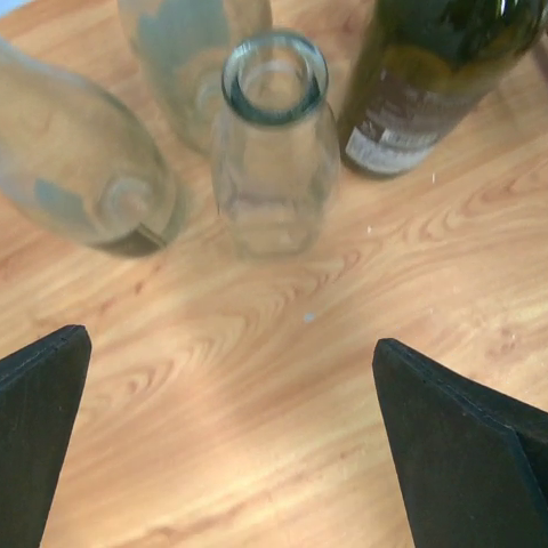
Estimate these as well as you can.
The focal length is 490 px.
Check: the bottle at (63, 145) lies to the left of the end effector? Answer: Yes
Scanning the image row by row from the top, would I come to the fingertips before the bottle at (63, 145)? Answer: No
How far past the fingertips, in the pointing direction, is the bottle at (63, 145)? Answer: Roughly 100 mm
